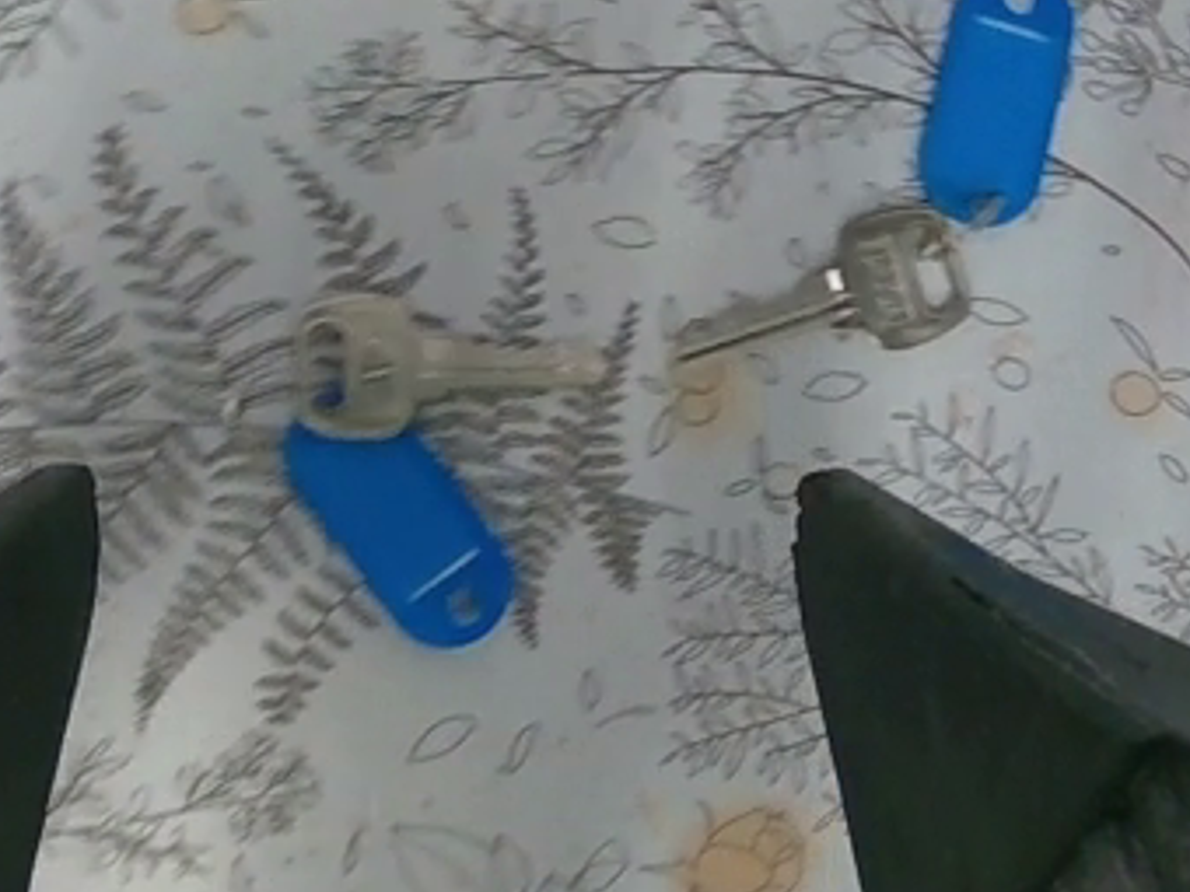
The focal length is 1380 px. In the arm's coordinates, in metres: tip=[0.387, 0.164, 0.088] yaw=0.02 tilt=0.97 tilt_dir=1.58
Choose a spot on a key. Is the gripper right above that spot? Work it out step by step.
Key: pixel (372, 369)
Spot straight below the gripper: (439, 493)
Gap right in the picture: about -0.012 m
Gap up in the picture: about 0.021 m
Picture right, in the arm's axes = (cos(yaw), sin(yaw)) = (cos(0.02), sin(0.02)) = (1.000, 0.020)
Picture up, in the arm's axes = (-sin(yaw), cos(yaw)) = (-0.020, 1.000)
Move = gap right * picture right + gap up * picture up = -0.012 * (1.000, 0.020) + 0.021 * (-0.020, 1.000) = (-0.012, 0.021) m
Goal = tip + move = (0.387, 0.164) + (-0.012, 0.021) = (0.375, 0.185) m
Distance to move = sqrt((-0.012)^2 + 0.021^2) = 0.024 m
Lined up (within 0.02 m)? 0.024 >= 0.02, so no
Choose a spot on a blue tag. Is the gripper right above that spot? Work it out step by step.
Blue tag: pixel (1002, 75)
Spot straight below the gripper: (439, 493)
Gap right in the picture: about 0.098 m
Gap up in the picture: about 0.073 m
Picture right, in the arm's axes = (cos(yaw), sin(yaw)) = (cos(0.02), sin(0.02)) = (1.000, 0.020)
Picture up, in the arm's axes = (-sin(yaw), cos(yaw)) = (-0.020, 1.000)
Move = gap right * picture right + gap up * picture up = 0.098 * (1.000, 0.020) + 0.073 * (-0.020, 1.000) = (0.097, 0.075) m
Goal = tip + move = (0.387, 0.164) + (0.097, 0.075) = (0.484, 0.239) m
Distance to move = sqrt(0.097^2 + 0.075^2) = 0.123 m
Lined up (within 0.02 m)? 0.123 >= 0.02, so no
